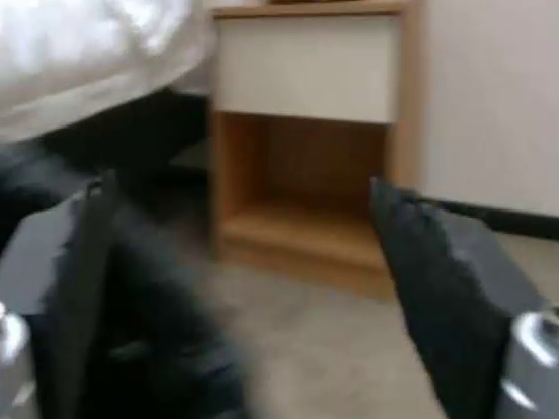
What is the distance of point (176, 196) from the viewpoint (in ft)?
4.843

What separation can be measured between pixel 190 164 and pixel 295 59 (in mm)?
671

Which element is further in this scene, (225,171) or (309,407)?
(225,171)

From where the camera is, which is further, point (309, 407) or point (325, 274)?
point (325, 274)

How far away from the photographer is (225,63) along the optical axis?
1018 mm

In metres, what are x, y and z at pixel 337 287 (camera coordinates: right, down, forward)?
(0.117, 0.122, 1.070)

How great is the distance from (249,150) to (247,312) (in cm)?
35.2

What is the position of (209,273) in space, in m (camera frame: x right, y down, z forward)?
(-0.160, 0.108, 1.109)

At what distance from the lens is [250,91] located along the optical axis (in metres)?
1.016

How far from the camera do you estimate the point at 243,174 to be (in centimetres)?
119.8

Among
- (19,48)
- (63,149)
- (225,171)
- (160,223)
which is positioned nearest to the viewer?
(19,48)

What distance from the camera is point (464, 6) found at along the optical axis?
4.024 ft

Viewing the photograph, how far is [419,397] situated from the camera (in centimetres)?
81.1

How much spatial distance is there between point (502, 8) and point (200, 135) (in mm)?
731

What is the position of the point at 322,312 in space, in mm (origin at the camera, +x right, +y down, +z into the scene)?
(80, 150, 996)

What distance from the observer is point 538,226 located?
1260 millimetres

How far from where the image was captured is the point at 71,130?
76.6 cm

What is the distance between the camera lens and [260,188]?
4.259 ft

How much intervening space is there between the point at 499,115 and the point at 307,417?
0.779 metres

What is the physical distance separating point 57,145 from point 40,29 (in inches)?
5.97

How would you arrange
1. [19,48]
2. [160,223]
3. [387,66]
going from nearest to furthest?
[19,48]
[387,66]
[160,223]

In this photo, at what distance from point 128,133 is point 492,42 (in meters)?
0.845

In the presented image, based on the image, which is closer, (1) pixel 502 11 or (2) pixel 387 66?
(2) pixel 387 66
